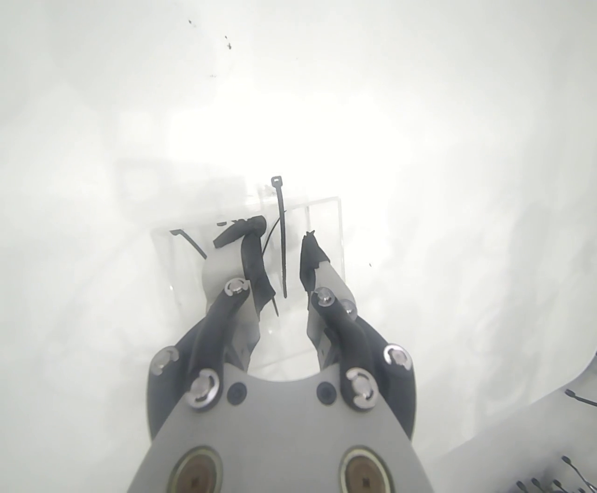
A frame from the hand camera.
How far into the scene is pixel column 117, row 482, counting from the camera?
A. 15 inches
B. 6 inches
C. 10 inches
D. 23 inches

B

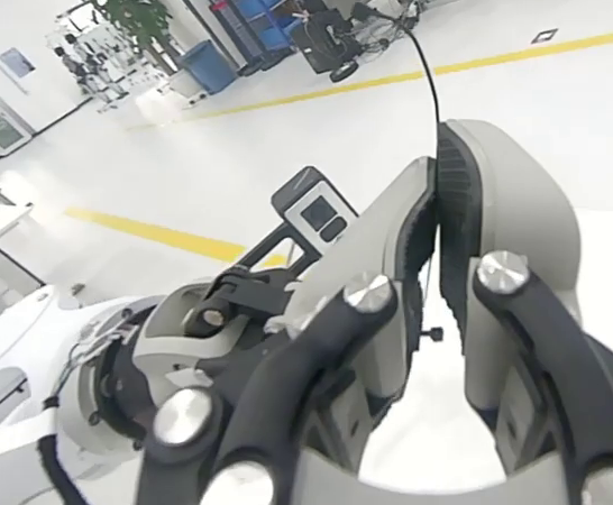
How far into the scene is pixel column 560, row 226, counting from the camera?
A. 4 inches
B. 15 inches
C. 7 inches

A

